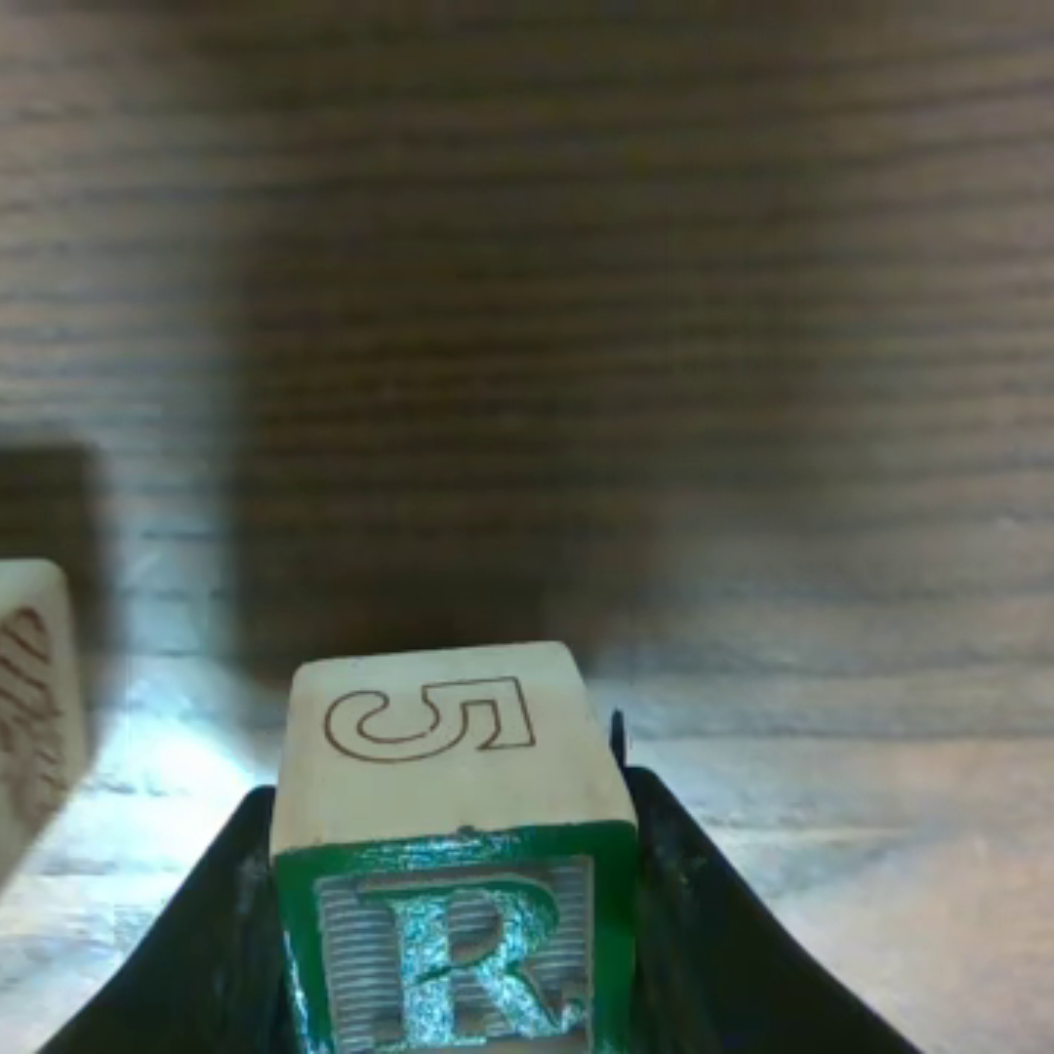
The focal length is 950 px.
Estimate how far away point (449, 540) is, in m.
0.11
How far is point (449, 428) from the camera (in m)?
0.11
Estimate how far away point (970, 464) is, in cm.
10.8
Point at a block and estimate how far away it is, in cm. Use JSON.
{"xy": [452, 815], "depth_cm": 8.0}
